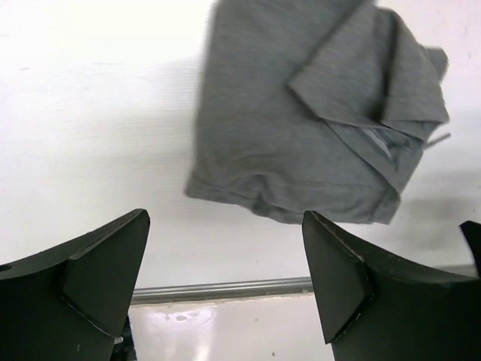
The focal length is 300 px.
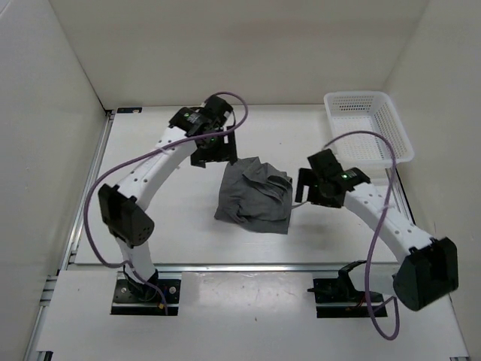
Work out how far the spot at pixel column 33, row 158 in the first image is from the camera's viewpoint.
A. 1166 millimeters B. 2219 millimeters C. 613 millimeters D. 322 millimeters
D
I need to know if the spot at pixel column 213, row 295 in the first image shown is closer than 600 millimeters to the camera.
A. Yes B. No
A
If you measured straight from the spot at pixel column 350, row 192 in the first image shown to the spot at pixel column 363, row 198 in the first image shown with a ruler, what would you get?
19 millimeters
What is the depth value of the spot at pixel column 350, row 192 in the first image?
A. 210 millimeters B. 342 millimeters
B
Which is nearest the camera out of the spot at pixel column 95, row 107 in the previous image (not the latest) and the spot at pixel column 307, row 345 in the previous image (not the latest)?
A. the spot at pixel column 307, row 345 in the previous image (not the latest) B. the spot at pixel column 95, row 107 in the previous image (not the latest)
B
